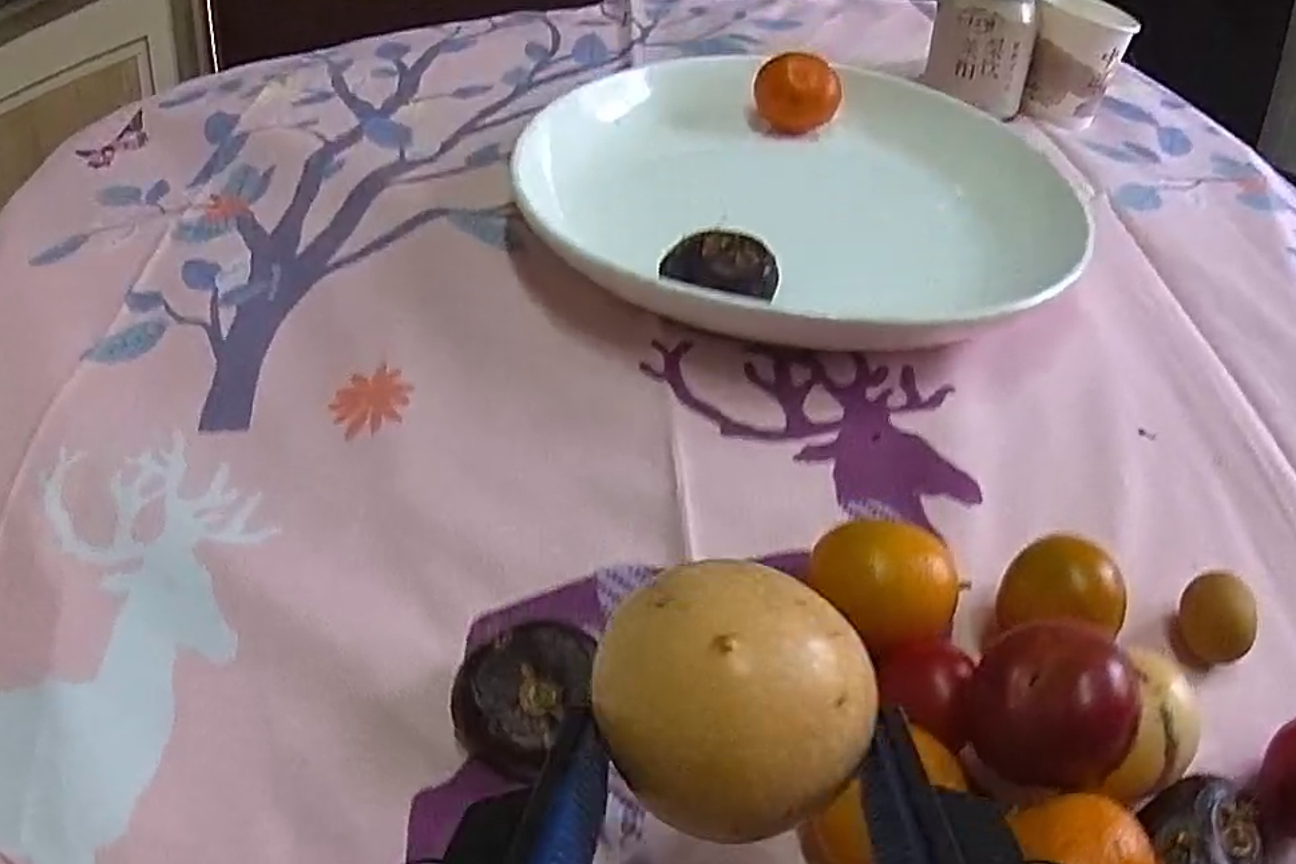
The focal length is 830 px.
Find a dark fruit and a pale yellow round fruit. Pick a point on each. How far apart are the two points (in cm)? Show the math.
Dark fruit: pixel (720, 265), depth ≈ 28.1 cm
Pale yellow round fruit: pixel (733, 700), depth ≈ 9.8 cm
Gap across the image ≈ 11.3 cm
Depth gap = 28.1 - 9.8 = 18.3 cm
Straight-line distance = √(gap across the image² + depth gap²) = √(11.3² + 18.3²) = 21.5 cm
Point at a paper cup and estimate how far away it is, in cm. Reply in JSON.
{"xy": [1078, 55], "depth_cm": 42.2}
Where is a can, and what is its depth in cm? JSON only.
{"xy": [985, 42], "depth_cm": 41.7}
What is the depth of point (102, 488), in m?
0.23
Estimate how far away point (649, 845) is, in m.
0.19
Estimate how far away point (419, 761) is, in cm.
19.4
